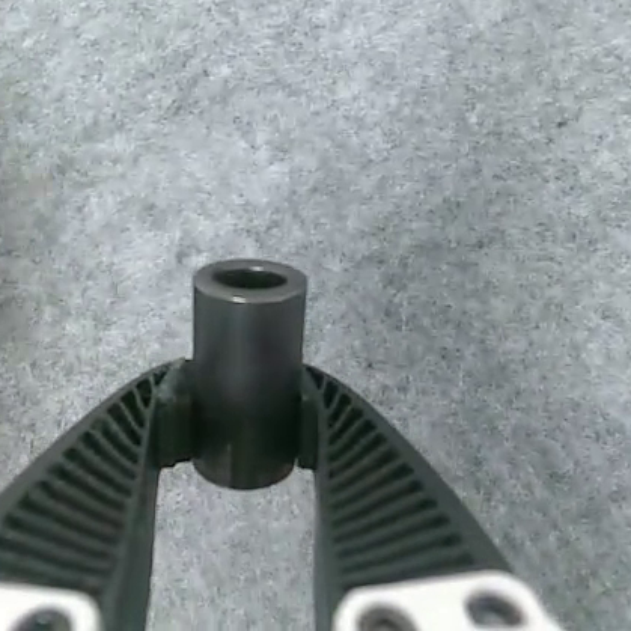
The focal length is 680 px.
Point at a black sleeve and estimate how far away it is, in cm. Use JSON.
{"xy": [247, 345], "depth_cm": 11.1}
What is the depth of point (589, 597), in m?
0.191
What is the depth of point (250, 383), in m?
0.113
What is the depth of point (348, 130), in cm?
26.5
